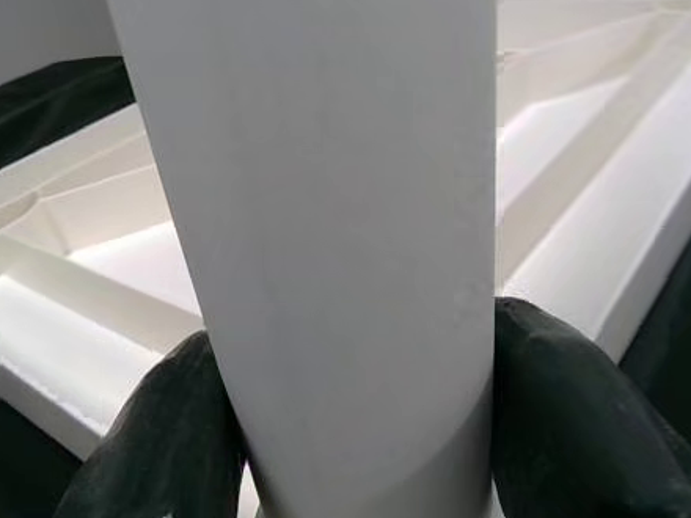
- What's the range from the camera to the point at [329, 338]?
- Estimated at 6.4 cm.
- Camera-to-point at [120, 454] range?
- 6.3 cm.
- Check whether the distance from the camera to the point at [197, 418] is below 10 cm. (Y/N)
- Y
